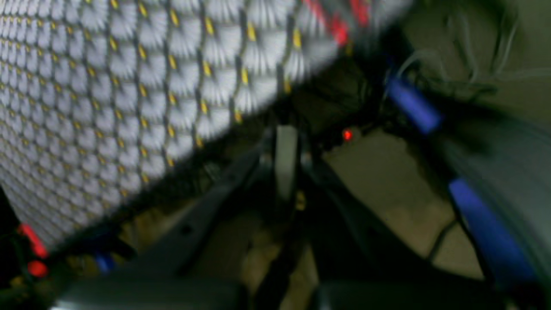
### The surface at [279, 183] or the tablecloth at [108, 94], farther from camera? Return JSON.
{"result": "tablecloth at [108, 94]"}

